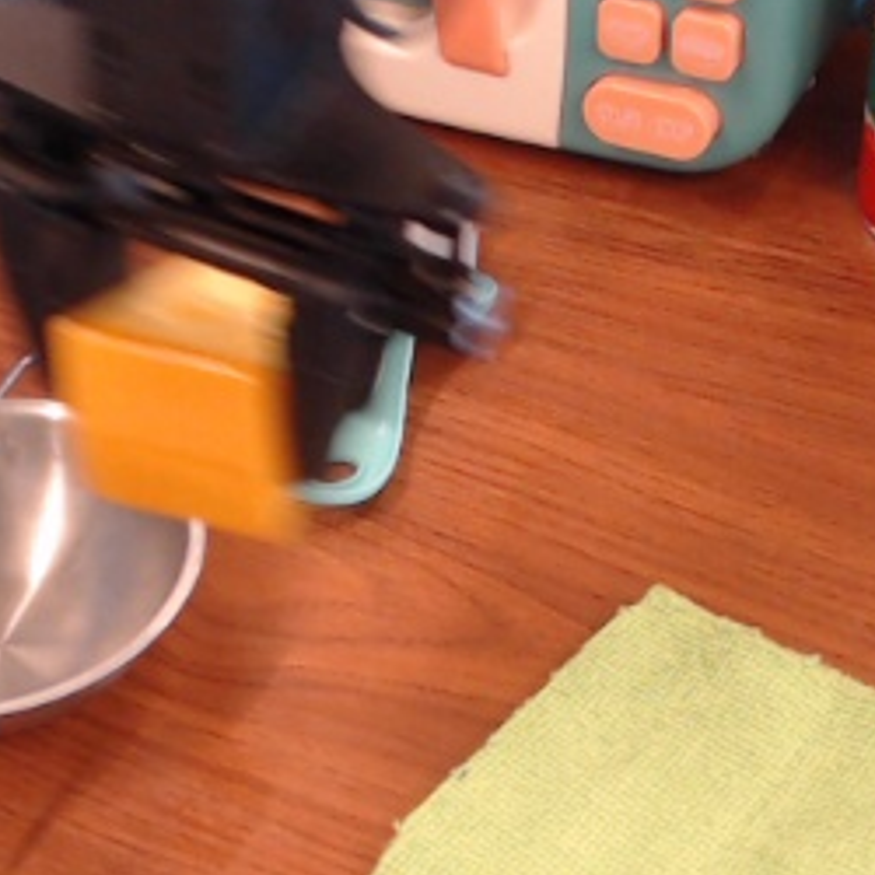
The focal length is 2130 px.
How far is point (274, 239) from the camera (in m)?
0.350
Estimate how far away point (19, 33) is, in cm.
35.2
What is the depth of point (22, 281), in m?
0.368
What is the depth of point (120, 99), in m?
0.333
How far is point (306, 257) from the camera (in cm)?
34.9
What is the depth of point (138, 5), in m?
0.318
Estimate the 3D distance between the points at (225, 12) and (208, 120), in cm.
2.1
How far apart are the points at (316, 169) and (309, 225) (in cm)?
2.0
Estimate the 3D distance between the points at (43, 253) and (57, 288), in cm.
0.8
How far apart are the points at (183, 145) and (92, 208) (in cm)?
3.5
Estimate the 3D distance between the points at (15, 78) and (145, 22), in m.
0.035
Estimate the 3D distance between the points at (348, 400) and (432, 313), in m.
0.022
